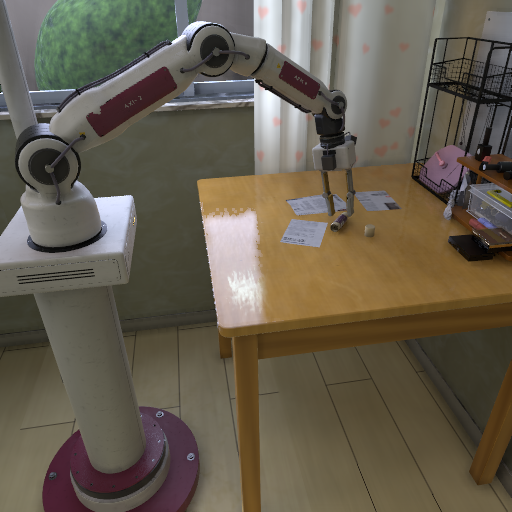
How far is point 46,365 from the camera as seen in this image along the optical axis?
6.116ft

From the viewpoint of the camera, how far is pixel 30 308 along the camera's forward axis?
74.74 inches

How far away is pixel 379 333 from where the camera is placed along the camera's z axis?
0.98 meters

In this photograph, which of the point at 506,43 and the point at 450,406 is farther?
the point at 450,406

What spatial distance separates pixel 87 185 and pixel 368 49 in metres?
1.11

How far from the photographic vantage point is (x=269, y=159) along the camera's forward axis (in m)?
1.58

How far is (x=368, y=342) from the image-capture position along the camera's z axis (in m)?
0.99

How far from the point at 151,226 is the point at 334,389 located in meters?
0.98

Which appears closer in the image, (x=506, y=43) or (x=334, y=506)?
(x=506, y=43)

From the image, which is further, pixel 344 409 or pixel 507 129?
pixel 344 409

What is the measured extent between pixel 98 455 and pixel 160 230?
878 millimetres

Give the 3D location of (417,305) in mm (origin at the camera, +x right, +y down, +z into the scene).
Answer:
(332, 102, 910)

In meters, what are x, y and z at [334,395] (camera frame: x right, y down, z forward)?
(0.302, 0.536, 1.700)

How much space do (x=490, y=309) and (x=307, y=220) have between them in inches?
20.05

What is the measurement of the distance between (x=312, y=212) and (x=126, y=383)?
2.306ft

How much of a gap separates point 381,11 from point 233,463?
1537mm

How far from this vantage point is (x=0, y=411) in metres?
1.66

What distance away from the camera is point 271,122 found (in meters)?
1.52

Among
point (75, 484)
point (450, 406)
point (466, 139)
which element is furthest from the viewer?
point (450, 406)

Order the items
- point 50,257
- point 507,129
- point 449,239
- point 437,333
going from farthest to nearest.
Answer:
point 507,129
point 449,239
point 437,333
point 50,257

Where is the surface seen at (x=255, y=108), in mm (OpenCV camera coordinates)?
(-2, -512, 1534)

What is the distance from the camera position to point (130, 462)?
129.7cm

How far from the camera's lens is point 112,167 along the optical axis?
165.3cm
